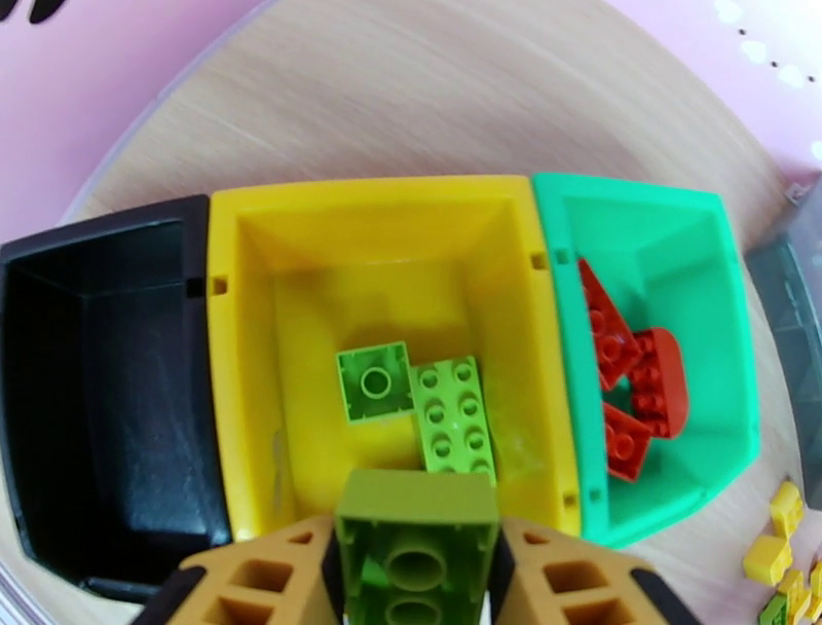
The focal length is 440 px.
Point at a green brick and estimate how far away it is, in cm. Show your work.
Position in the image: (375, 382)
Endpoints: (370, 348), (381, 417)
Span in pixels = sqrt((381 - 370)^2 + (417 - 348)^2) = 70 px
True span: about 3.1 cm
Depth = focal length * true span / span in pixels = 440 * 3.1 / 70 = 19.5 cm
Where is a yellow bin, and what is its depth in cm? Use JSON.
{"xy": [324, 269], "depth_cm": 21.5}
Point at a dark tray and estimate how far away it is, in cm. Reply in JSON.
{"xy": [109, 437], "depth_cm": 18.3}
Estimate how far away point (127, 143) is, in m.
0.211
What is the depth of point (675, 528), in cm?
22.9
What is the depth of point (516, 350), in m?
0.166
